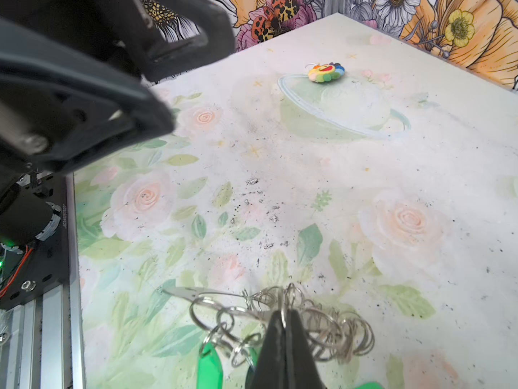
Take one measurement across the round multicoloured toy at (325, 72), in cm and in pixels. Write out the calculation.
True span ≈ 7.5 cm
Edge pixels: (307, 76), (345, 69)
Span in the image = √((345 - 307)² + (76 - 69)²) = 39 px
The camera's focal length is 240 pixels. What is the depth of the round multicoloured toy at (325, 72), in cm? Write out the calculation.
Depth = focal length × true span / span in the image = 240 × 7.5 / 39 = 46.2 cm
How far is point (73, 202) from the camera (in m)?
0.373
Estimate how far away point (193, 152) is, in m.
0.410
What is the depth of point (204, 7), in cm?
9.5
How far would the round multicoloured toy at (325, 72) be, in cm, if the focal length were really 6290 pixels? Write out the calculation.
Depth = focal length × true span / span in the image = 6290 × 7.5 / 39 = 1209.6 cm
